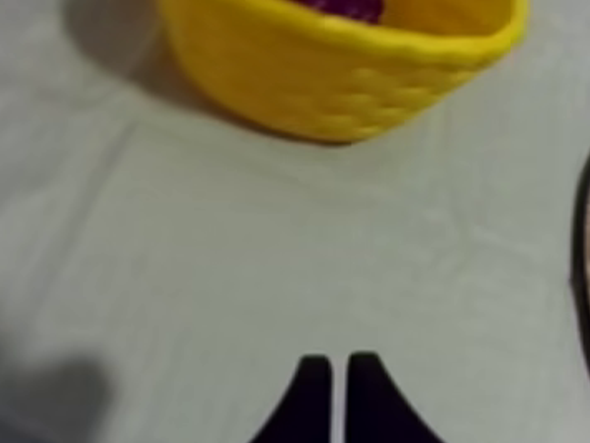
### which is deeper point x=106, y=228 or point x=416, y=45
Point x=106, y=228.

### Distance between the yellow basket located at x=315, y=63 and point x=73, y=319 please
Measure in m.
0.164 m.

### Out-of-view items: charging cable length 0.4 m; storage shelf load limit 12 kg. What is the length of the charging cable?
The charging cable is 0.4 m long.

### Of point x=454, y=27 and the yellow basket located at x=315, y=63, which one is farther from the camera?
Point x=454, y=27.

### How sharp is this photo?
The photo is rather blurry, with soft edges and little fine detail.

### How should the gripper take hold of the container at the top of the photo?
Open the jaws first, then pinch its rim gently and keep it level so that nothing spills out.

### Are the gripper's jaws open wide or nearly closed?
Nearly closed

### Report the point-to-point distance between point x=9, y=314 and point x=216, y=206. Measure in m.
0.121 m.

